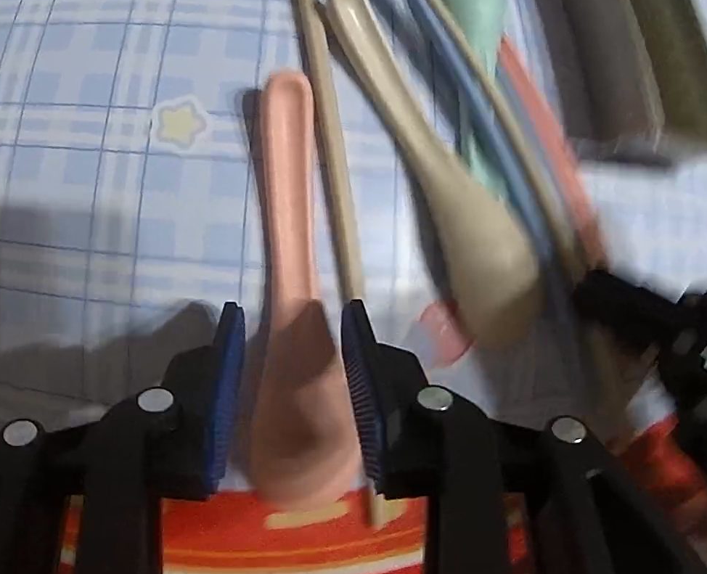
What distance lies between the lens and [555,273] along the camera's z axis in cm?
15.9

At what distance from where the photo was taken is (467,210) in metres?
0.143

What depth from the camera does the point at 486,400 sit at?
15.6cm

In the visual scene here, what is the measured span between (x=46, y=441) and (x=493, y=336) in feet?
0.437

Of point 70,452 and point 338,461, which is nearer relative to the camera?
point 70,452

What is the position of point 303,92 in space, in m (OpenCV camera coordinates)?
(-0.015, -0.061, 0.130)

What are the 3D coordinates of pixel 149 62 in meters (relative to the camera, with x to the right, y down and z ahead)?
(-0.067, -0.074, 0.123)

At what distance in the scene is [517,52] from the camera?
0.162 m

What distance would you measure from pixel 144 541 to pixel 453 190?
0.428ft

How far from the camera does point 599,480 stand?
0.207ft

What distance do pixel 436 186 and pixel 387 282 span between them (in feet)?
0.116

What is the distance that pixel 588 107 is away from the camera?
169 millimetres

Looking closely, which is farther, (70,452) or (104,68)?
(104,68)

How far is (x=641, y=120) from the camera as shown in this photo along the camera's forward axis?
13.7 centimetres

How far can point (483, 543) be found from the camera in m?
0.052

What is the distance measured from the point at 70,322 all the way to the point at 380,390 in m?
0.098

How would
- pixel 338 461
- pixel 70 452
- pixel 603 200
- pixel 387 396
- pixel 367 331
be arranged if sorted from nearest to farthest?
pixel 70 452 → pixel 387 396 → pixel 367 331 → pixel 338 461 → pixel 603 200

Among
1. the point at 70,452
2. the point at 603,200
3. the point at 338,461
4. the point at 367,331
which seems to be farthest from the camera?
the point at 603,200

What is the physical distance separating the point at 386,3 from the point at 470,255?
3.94 inches

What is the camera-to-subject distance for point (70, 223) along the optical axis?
0.119 m

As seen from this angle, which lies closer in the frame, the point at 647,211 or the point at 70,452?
the point at 70,452

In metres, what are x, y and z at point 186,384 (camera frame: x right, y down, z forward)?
(-0.033, 0.021, 0.085)

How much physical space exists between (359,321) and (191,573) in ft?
0.374
